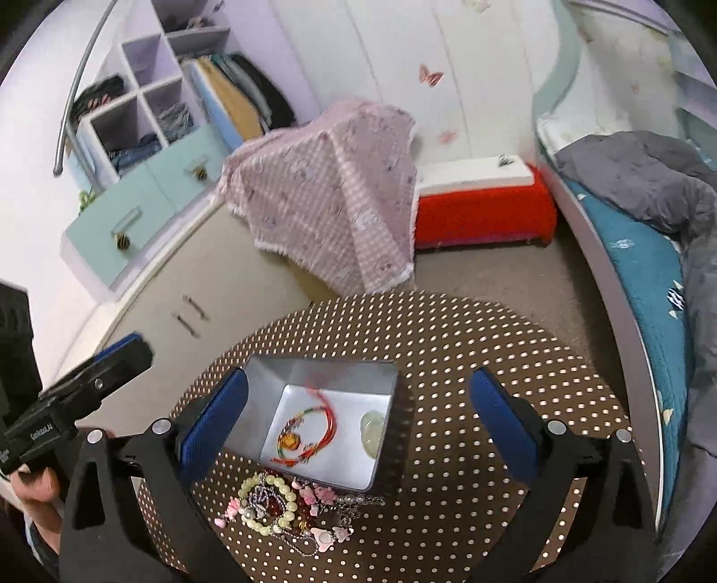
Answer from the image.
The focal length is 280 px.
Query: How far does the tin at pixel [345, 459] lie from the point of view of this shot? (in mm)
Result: 207 mm
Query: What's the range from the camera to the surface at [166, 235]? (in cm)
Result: 77.0 cm
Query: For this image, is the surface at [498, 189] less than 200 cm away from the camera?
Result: Yep
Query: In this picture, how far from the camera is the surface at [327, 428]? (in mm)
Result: 233 mm
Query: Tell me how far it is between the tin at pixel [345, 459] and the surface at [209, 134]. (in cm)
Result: 118.9 cm
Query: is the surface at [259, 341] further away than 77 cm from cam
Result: Nope
